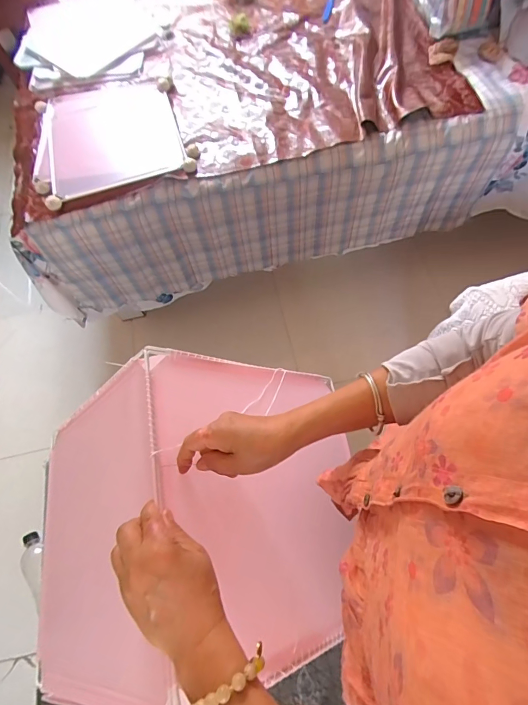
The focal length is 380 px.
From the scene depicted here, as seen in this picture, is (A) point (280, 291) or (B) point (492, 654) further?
(A) point (280, 291)

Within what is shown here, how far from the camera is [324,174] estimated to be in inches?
39.21

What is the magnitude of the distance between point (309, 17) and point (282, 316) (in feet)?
3.815

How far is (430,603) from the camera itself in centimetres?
18.0

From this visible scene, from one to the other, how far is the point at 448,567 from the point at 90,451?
19.80 inches

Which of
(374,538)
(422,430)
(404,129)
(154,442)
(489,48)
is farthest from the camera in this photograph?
(489,48)

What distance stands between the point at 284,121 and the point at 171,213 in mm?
402

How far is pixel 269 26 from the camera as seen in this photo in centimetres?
127.5

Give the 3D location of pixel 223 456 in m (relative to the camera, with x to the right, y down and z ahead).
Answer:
(-0.042, 0.108, 0.393)

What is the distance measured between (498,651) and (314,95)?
1.267 metres

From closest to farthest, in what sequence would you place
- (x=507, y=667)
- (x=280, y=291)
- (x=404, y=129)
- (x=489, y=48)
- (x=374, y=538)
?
(x=507, y=667) → (x=374, y=538) → (x=404, y=129) → (x=489, y=48) → (x=280, y=291)

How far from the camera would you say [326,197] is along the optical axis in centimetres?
105.6

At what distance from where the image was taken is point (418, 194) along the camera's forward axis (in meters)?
1.115

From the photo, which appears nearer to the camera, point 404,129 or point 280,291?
point 404,129

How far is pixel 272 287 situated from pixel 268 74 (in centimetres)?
85.4

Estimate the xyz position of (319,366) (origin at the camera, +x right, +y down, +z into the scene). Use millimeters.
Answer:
(308, 80, 2118)

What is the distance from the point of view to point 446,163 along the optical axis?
3.380ft

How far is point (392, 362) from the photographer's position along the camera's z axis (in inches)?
14.78

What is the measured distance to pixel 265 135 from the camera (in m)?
1.016

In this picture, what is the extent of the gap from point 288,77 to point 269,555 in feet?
4.205

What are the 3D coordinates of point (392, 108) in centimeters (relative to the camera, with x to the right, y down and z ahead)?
(34.4, -65.3, 101.8)

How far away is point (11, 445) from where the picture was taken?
1458 mm
